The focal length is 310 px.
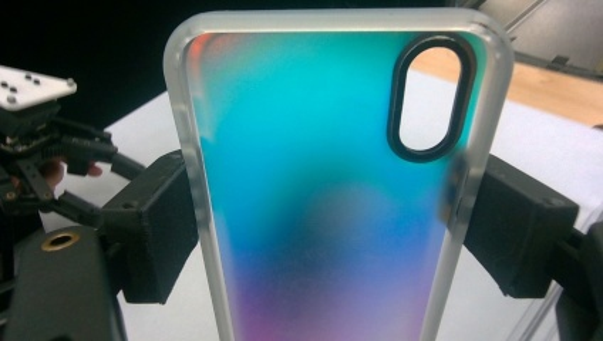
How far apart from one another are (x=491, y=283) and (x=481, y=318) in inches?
1.16

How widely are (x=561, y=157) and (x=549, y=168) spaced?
0.02 meters

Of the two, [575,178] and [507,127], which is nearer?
[575,178]

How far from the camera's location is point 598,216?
25.0 centimetres

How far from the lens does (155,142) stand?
1.488 ft

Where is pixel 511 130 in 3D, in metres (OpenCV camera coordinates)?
(0.224, -0.043, 0.327)

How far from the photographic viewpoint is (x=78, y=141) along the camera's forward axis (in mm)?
309

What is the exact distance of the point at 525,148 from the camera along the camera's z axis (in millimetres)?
309

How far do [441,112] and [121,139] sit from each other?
18.09 inches

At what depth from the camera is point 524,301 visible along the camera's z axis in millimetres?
224

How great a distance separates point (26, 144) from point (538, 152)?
479mm

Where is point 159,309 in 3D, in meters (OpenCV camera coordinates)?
(-0.132, 0.130, 0.287)

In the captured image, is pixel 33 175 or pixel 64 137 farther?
pixel 64 137

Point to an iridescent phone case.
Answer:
(334, 176)

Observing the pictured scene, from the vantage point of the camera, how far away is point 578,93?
1.201 ft

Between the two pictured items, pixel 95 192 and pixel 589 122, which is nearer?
pixel 589 122

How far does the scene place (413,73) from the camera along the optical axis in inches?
16.84

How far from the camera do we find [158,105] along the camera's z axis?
52.0cm
